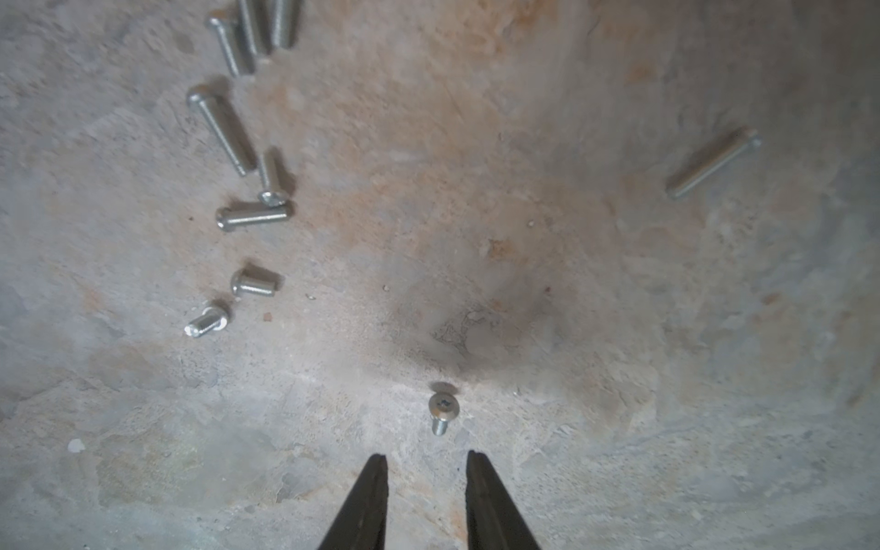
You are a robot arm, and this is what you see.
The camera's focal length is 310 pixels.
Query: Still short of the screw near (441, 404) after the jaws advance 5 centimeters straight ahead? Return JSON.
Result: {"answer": false}
